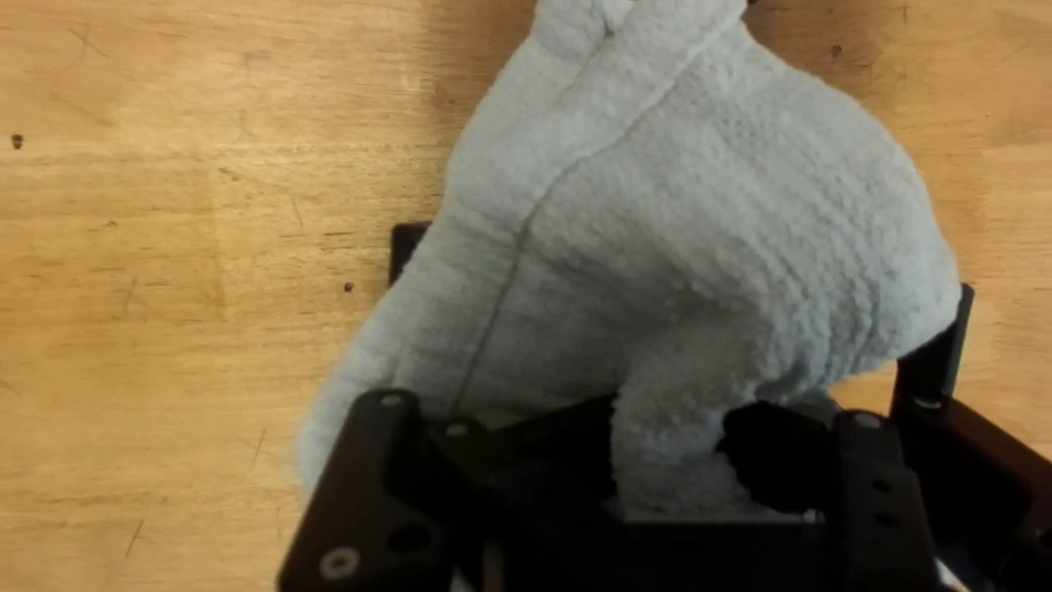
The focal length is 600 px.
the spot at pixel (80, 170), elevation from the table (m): 0.000
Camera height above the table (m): 0.277
